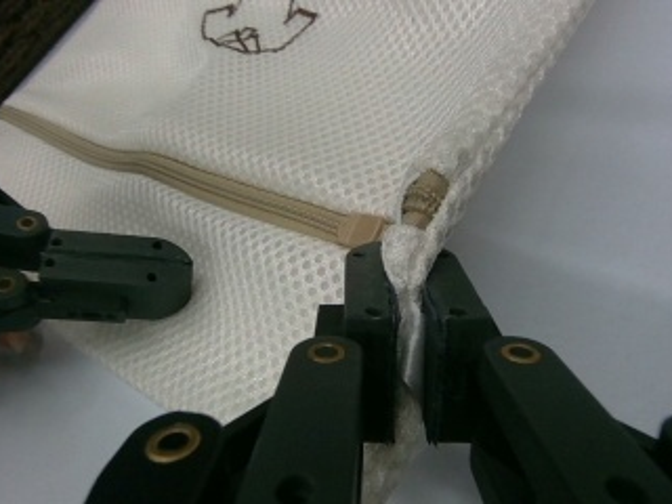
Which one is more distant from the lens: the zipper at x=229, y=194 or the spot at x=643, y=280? zipper at x=229, y=194
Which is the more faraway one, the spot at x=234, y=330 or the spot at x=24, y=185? spot at x=24, y=185
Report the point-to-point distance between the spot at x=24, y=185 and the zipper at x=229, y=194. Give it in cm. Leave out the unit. 13.4
